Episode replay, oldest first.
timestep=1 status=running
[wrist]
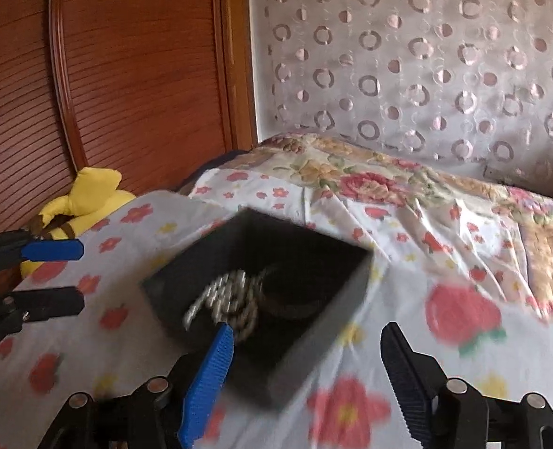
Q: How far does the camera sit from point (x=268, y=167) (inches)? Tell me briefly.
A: From the lens, point (x=268, y=167) is about 43.2 in away.
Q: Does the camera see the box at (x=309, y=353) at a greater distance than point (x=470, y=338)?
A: no
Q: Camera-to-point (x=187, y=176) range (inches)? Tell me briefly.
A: The depth of point (x=187, y=176) is 45.3 in.
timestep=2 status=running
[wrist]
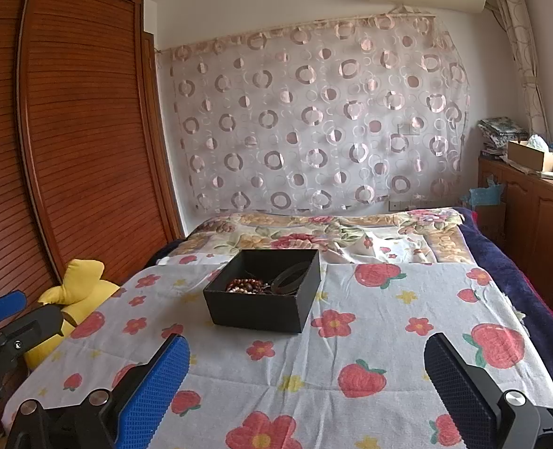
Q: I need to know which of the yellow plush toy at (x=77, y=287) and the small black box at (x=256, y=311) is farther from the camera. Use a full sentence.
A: Between the yellow plush toy at (x=77, y=287) and the small black box at (x=256, y=311), the more distant from the lens is the yellow plush toy.
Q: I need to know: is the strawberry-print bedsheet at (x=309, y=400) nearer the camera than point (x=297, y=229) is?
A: yes
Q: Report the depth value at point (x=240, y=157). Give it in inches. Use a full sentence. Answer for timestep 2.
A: Seen from the camera, point (x=240, y=157) lies at a depth of 87.9 in.
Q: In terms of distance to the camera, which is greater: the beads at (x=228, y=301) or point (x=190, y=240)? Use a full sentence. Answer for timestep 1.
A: Of the two, the beads at (x=228, y=301) and point (x=190, y=240), the farther is point (x=190, y=240).
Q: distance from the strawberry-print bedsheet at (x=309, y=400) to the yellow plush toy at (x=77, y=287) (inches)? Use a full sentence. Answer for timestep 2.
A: Measured in 3D, the distance from the strawberry-print bedsheet at (x=309, y=400) to the yellow plush toy at (x=77, y=287) is 28.1 in.
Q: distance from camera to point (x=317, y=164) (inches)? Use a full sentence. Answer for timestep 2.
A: From where the picture was taken, point (x=317, y=164) is about 83.9 in away.
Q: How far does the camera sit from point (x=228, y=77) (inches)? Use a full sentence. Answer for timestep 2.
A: From where the picture was taken, point (x=228, y=77) is about 79.7 in away.
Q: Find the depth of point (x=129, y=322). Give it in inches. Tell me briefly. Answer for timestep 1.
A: In camera coordinates, point (x=129, y=322) has a depth of 9.3 in.
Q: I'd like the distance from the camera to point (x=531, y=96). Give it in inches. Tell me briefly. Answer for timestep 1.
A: From the lens, point (x=531, y=96) is about 43.2 in away.
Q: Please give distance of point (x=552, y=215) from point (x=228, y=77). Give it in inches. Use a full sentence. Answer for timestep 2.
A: The direct distance between point (x=552, y=215) and point (x=228, y=77) works out to 90.9 in.
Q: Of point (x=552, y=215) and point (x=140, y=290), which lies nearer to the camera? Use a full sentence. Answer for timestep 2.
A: Measured from the camera, the closer of point (x=552, y=215) and point (x=140, y=290) is point (x=140, y=290).
